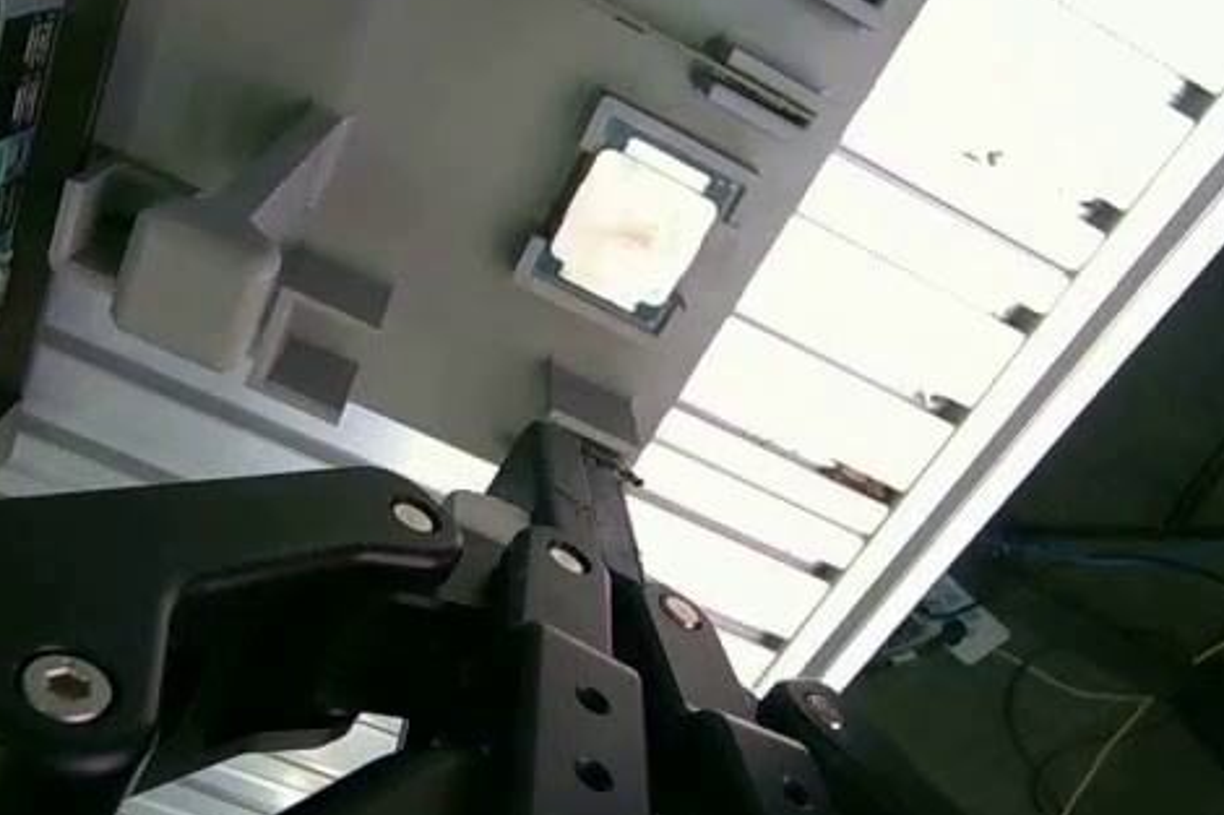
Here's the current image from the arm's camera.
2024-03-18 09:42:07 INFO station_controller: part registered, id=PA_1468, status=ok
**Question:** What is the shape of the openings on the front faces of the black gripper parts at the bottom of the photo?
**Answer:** The openings are round.

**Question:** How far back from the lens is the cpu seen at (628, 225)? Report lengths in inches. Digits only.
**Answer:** 12.8

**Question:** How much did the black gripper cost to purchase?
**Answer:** The price of the gripper cannot be determined from the photo.

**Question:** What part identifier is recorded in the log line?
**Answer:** PA_1468

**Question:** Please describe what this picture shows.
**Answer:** The picture shows a black mechanical gripper reaching over a grey fixture that holds a shiny square component and a pale block, beside a brightly lit slatted metal surface with cables in the dark area at the right.

